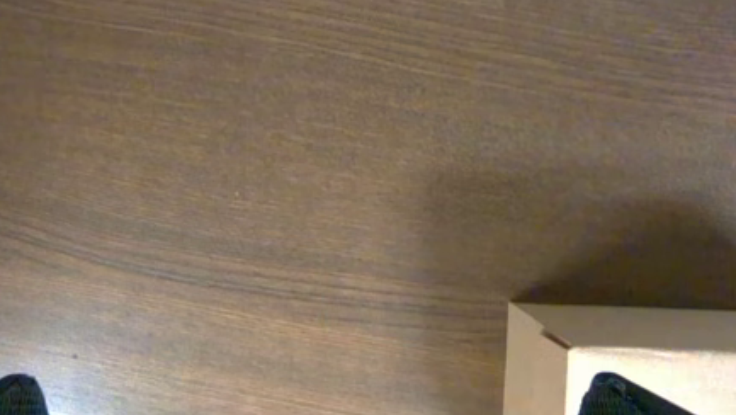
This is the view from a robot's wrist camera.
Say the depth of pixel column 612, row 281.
About 37.5 centimetres from the camera.
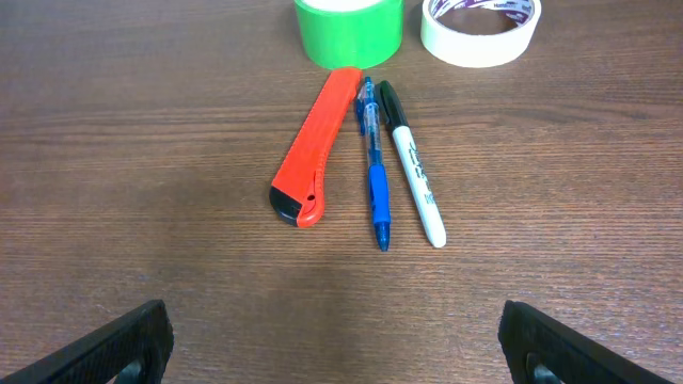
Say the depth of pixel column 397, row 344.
About 17.8 centimetres from the camera.
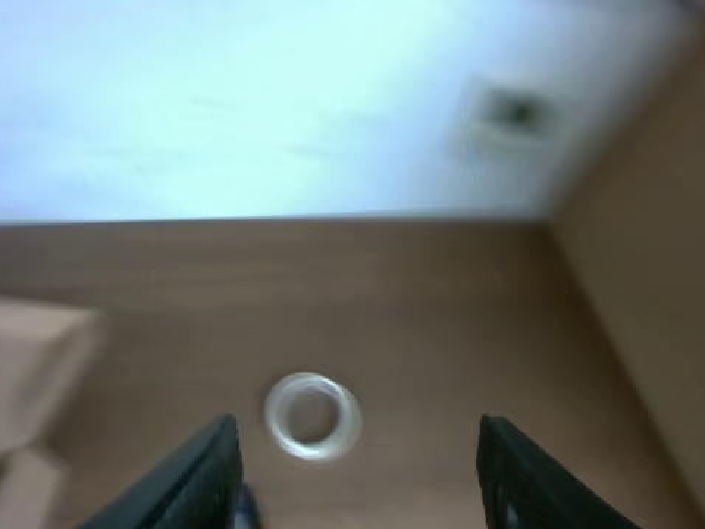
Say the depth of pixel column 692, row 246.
About 60.2 centimetres from the camera.
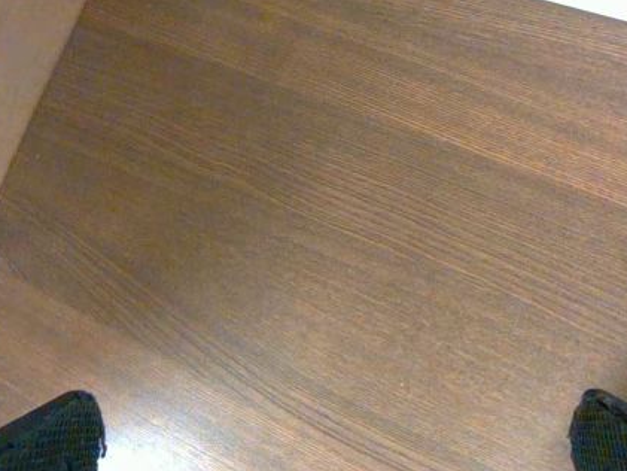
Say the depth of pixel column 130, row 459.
About 44.6 centimetres from the camera.
